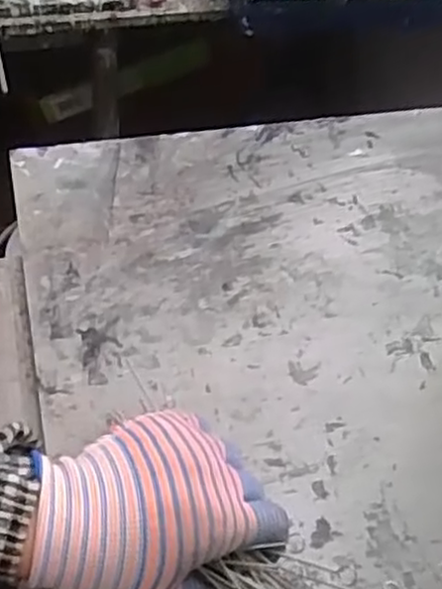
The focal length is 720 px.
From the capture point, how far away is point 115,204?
0.580m

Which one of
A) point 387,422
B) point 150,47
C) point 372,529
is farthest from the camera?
point 150,47

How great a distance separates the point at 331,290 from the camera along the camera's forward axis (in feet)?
1.780

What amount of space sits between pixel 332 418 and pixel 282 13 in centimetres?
46.5

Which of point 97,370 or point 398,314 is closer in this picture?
point 97,370

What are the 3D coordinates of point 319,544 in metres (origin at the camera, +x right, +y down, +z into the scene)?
(0.058, 0.147, 0.429)

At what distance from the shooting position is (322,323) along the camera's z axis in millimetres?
525

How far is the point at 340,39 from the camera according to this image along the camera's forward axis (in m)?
0.934

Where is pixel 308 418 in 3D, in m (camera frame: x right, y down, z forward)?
(0.057, 0.082, 0.478)

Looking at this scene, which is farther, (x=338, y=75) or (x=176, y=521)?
(x=338, y=75)

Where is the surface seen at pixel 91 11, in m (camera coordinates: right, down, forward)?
(-0.138, -0.302, 0.759)

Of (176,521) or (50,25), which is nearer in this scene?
(176,521)

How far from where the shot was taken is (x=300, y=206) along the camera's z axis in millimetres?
593

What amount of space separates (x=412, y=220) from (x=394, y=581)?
28.9 cm

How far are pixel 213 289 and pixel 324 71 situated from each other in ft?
1.850

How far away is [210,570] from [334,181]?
1.153 feet

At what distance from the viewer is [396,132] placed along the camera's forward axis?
656 millimetres

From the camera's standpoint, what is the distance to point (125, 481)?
0.365 metres

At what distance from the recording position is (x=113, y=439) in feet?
1.259

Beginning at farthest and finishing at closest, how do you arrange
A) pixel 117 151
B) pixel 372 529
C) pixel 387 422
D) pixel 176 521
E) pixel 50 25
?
1. pixel 50 25
2. pixel 117 151
3. pixel 387 422
4. pixel 372 529
5. pixel 176 521

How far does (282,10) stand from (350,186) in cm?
25.1

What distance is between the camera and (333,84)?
1001 millimetres

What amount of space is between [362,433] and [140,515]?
0.590 ft
